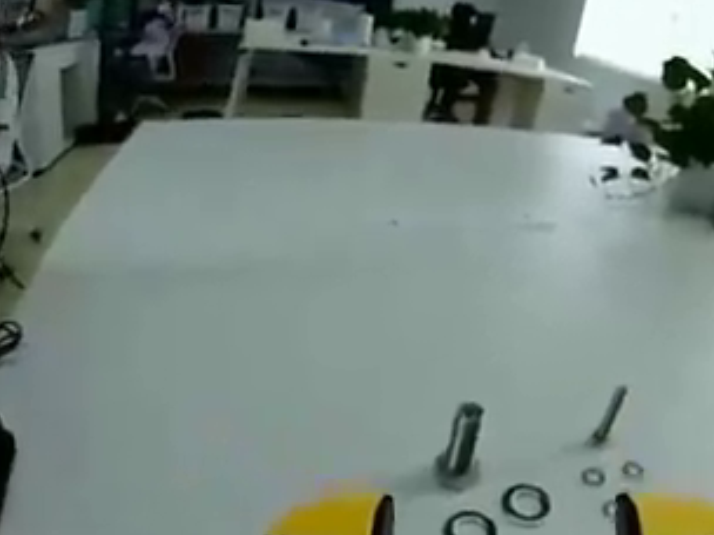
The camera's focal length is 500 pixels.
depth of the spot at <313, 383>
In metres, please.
Its depth is about 0.414m.

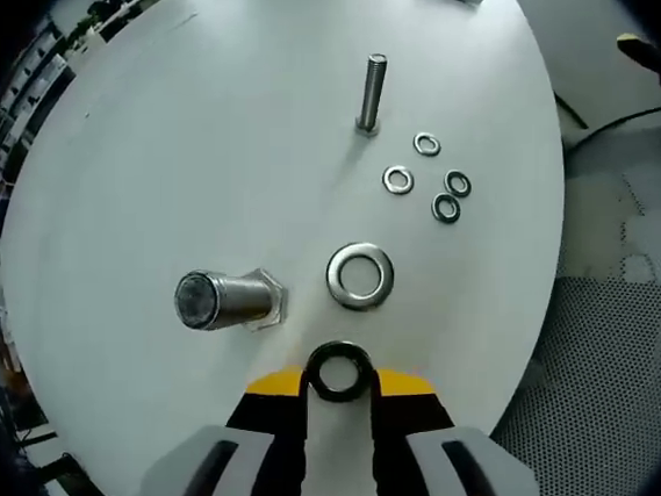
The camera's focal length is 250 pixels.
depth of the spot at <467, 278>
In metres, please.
Its depth is about 0.130m.

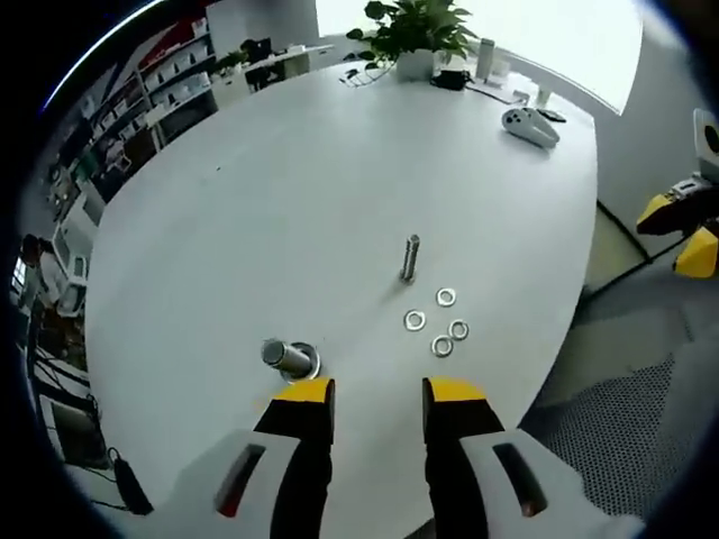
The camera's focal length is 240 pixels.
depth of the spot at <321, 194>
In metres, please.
Its depth is about 0.298m.

